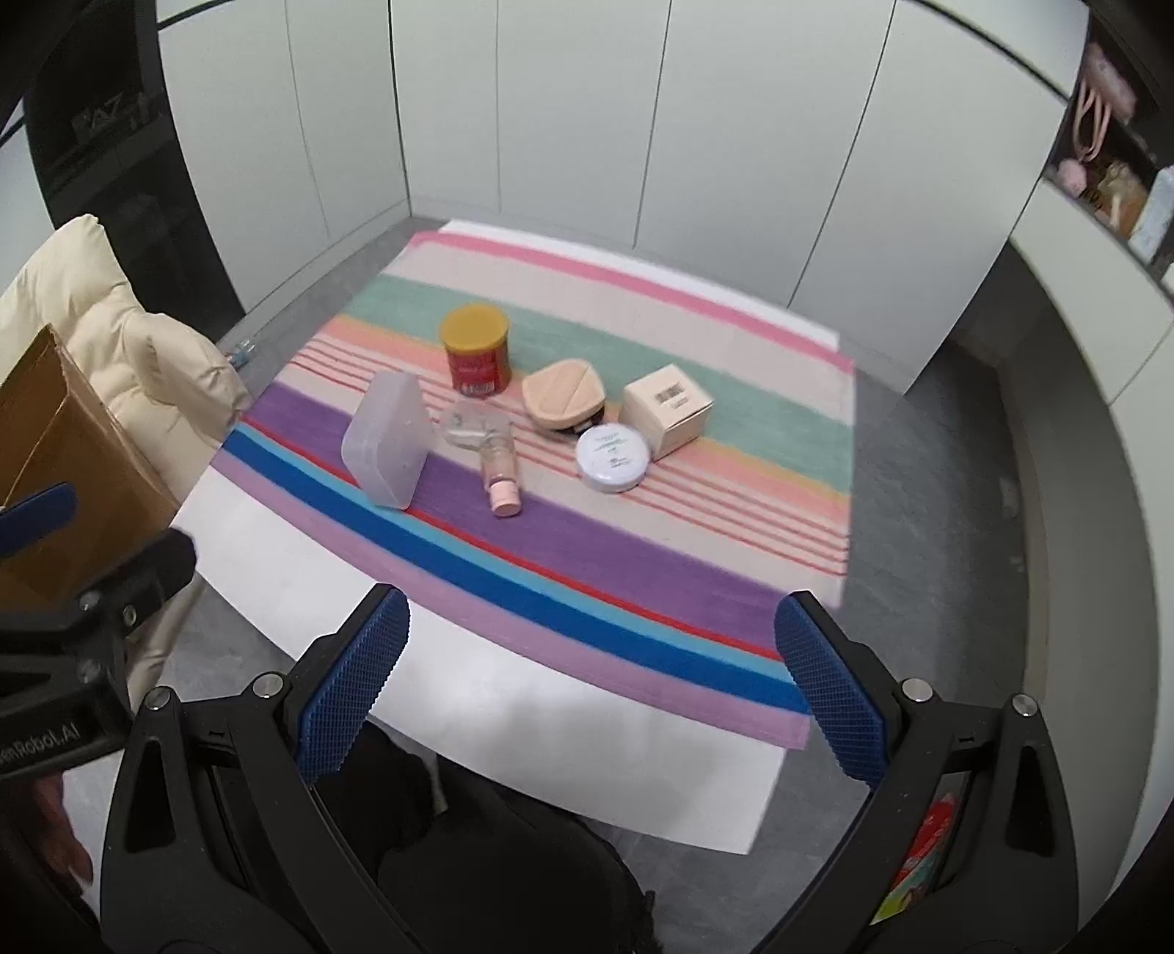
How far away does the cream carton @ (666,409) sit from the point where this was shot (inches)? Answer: About 13.1 inches from the camera.
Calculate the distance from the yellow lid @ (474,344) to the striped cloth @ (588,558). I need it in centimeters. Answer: Somewhere around 18.3 centimeters.
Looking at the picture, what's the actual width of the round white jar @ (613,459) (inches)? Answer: Best guess: 2.3 inches.
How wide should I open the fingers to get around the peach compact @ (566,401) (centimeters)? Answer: Roughly 6.5 centimeters.
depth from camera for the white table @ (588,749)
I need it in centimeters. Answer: Its depth is about 24.3 centimeters.
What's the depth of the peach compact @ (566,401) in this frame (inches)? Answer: Around 13.6 inches.
